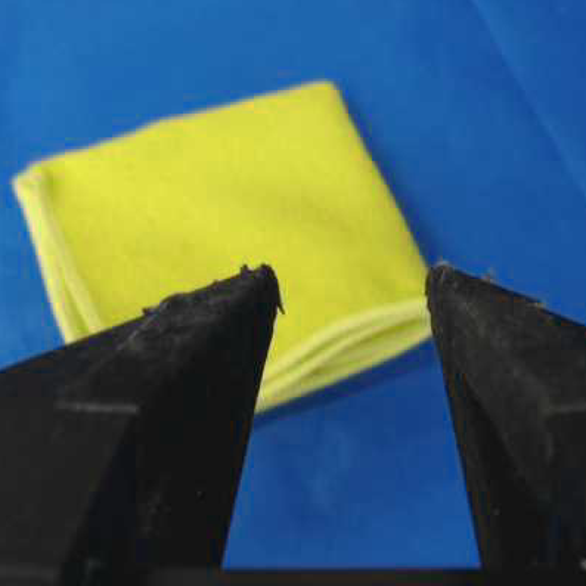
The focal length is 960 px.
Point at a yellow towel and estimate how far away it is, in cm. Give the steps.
Location: (143, 216)
Edges: (56, 317), (394, 204)
Span in pixels = sqrt((394 - 56)**2 + (317 - 204)**2) = 356 px
Physical span ~ 15.1 cm
Depth = focal length * physical span / span in pixels = 960 * 15.1 / 356 = 40.7 cm
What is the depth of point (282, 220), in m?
0.417
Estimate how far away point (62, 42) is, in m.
0.491
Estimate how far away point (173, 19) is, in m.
0.501
